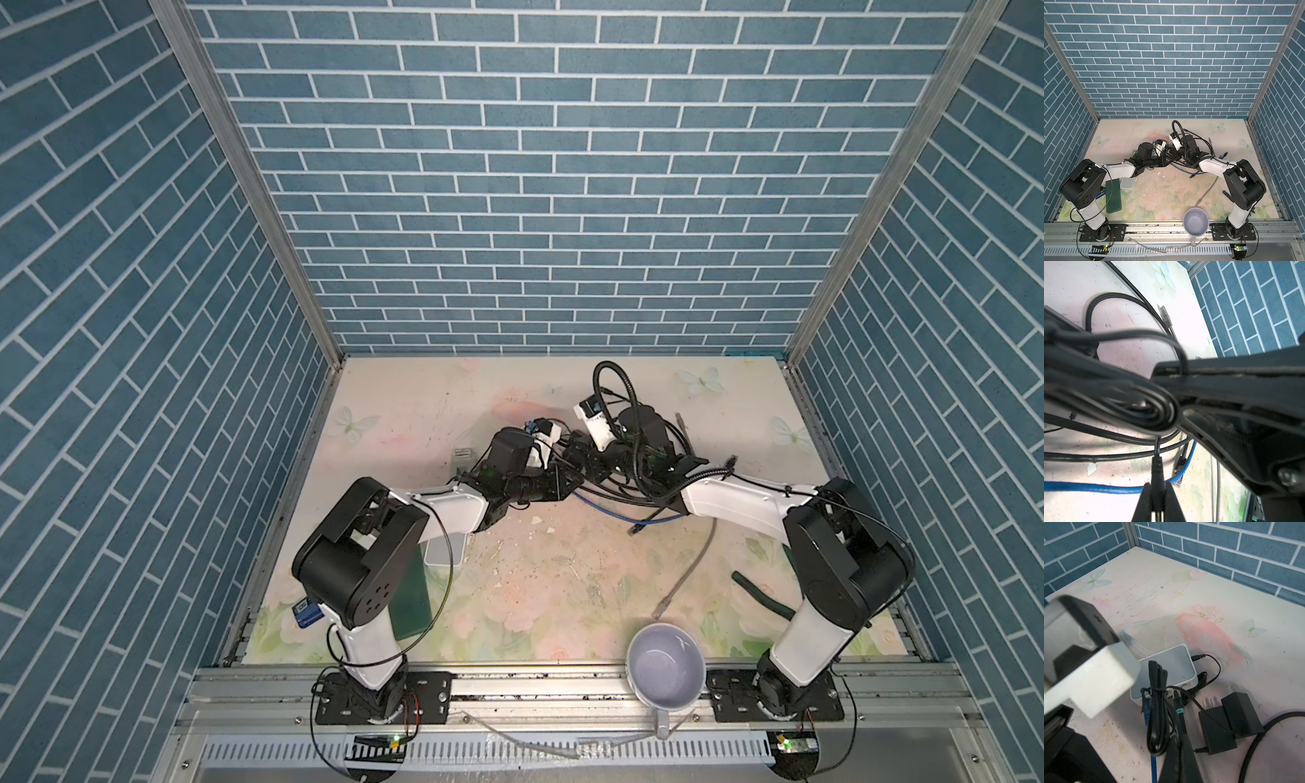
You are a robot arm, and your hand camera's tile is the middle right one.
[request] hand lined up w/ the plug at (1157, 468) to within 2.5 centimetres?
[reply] Yes.
